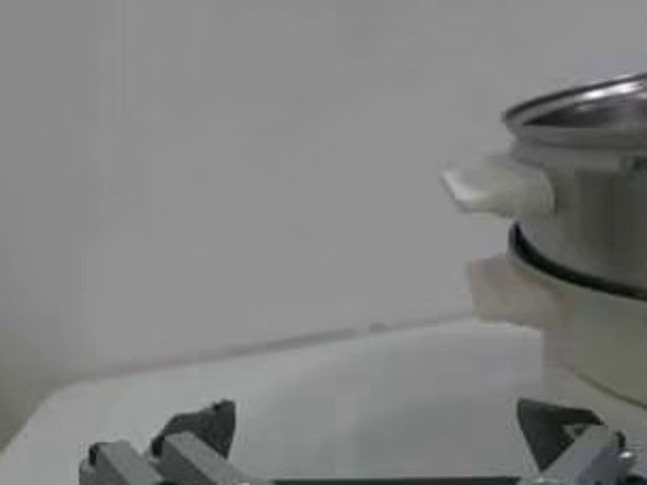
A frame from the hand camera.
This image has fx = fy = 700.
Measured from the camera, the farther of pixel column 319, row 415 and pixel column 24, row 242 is pixel column 24, row 242.
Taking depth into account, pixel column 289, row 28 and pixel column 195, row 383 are 33.1 cm apart.
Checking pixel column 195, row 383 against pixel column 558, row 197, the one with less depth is pixel column 558, row 197.
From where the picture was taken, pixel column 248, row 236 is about 67.0 cm away.
